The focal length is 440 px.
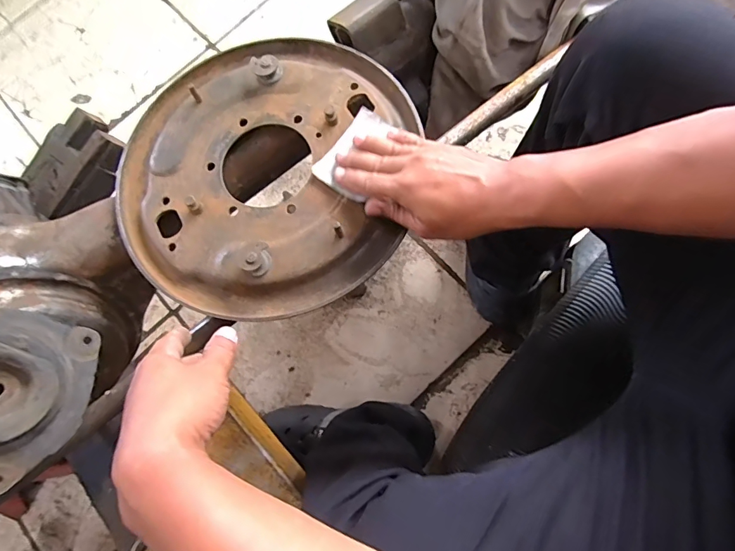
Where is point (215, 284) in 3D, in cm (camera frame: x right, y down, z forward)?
(-14.0, 0.8, 40.6)

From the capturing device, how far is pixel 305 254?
39.1 centimetres

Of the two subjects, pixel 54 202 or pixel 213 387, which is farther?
pixel 54 202

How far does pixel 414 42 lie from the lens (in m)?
0.493

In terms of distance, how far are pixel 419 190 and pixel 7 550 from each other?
85.7 centimetres

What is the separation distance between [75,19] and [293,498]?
3.395ft

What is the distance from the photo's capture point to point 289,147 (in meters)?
0.488

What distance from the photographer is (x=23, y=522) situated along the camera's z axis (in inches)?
27.20

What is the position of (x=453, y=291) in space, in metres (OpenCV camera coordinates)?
(0.146, 0.027, 0.744)

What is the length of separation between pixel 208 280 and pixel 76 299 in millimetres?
144

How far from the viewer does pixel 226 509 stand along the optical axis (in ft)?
0.752

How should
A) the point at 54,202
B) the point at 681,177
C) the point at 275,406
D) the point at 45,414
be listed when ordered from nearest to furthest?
the point at 681,177
the point at 45,414
the point at 54,202
the point at 275,406

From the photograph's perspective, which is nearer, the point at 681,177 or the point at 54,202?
the point at 681,177

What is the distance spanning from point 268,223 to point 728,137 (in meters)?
0.343

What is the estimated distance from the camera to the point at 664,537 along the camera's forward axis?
27.0 centimetres

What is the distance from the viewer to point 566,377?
1.625 feet

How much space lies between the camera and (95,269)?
0.438m

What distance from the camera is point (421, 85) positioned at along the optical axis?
0.531m

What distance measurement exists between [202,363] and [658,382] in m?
0.331

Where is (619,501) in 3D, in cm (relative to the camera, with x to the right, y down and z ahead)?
(16.1, 14.5, 28.1)

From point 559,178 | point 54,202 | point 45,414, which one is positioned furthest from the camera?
point 54,202

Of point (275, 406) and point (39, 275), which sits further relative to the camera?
point (275, 406)

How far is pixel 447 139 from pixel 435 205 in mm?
125
